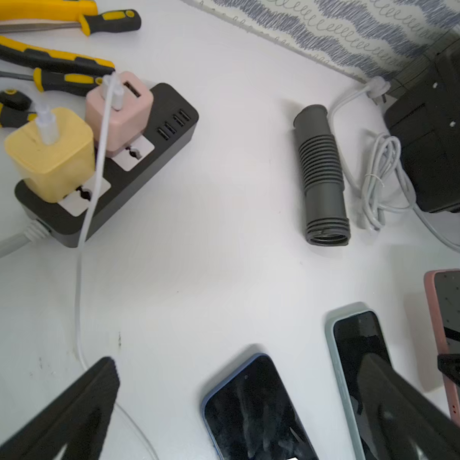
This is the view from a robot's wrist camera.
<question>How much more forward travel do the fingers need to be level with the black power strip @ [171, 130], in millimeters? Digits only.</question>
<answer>174</answer>
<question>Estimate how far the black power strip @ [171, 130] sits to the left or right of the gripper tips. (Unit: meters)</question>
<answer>left 0.06</answer>
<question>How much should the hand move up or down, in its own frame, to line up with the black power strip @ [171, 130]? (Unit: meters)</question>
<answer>up 0.05</answer>
